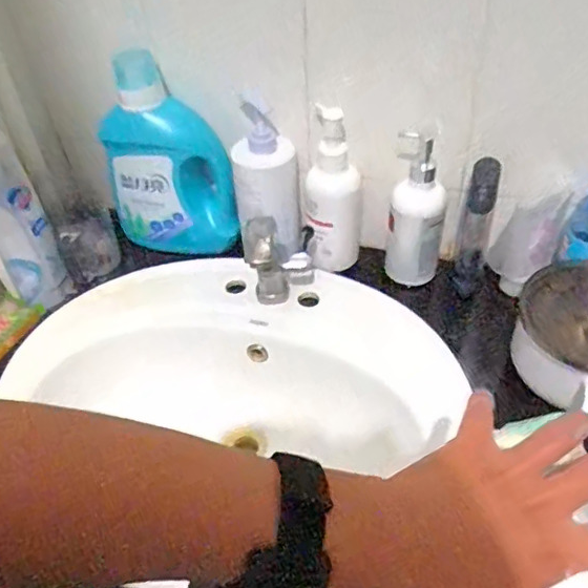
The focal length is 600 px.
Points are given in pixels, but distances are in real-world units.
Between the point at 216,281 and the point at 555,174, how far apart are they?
43.2 cm

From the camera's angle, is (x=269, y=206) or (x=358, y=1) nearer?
(x=358, y=1)

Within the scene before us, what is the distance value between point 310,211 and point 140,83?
0.843ft

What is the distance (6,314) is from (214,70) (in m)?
0.410

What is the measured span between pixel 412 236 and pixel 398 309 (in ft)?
0.299

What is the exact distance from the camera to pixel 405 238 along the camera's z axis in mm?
753

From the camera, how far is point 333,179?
75.1cm

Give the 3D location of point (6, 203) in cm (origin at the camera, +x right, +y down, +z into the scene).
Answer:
(-35.0, -11.0, 72.5)

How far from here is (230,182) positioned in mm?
771

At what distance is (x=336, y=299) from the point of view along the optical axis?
2.521 feet

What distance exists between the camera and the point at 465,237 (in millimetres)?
755

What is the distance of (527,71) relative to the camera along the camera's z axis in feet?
2.136

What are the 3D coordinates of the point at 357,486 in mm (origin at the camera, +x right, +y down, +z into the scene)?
(31, 93, 286)

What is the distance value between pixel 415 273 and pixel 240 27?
0.367 metres

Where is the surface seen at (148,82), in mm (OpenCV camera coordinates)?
(-176, -255, 729)

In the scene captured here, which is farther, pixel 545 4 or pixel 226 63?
pixel 226 63

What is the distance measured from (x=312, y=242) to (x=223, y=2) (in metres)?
0.298

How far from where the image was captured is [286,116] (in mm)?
780

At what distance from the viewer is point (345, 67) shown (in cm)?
72.1

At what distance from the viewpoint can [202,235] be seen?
0.843 meters

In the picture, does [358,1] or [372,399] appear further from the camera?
[372,399]
